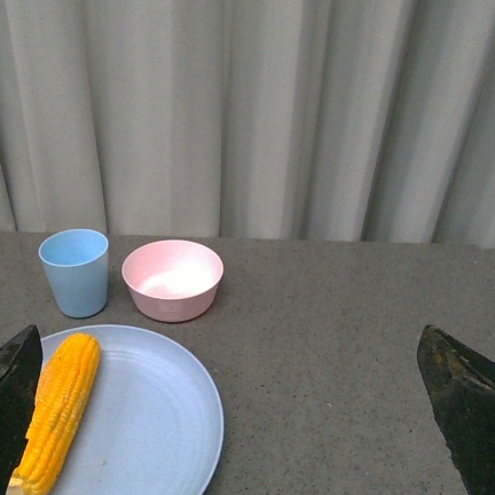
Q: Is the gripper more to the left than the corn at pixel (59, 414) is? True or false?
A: false
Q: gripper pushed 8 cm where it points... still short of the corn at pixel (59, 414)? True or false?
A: true
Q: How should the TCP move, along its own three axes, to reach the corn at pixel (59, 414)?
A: 10.9 cm to the left, 23.7 cm down and 16.7 cm forward
